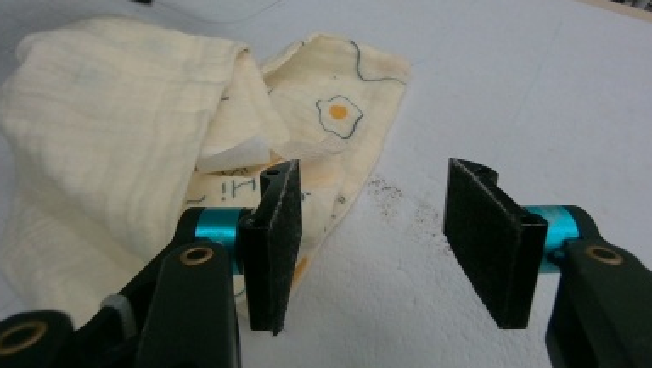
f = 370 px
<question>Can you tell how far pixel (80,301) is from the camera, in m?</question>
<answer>0.149 m</answer>
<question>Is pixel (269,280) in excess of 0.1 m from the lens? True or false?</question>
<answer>false</answer>
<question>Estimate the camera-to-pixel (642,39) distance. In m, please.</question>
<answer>0.281 m</answer>
